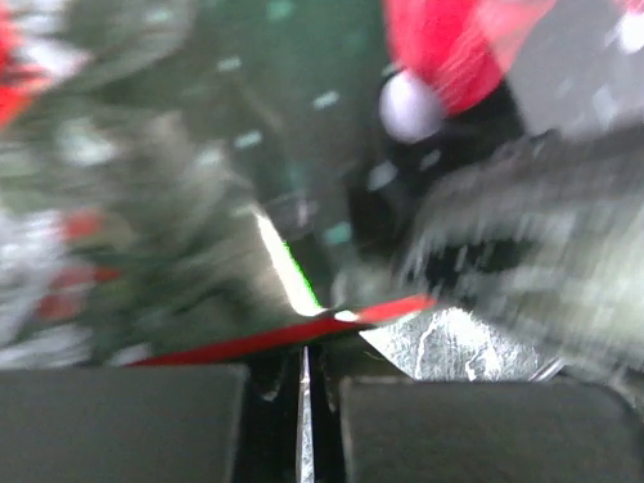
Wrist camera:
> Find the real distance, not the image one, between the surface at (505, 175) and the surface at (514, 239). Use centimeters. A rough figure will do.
1
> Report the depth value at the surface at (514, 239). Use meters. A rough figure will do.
0.05
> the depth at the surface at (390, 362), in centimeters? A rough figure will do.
8
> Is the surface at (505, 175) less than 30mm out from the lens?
Nope
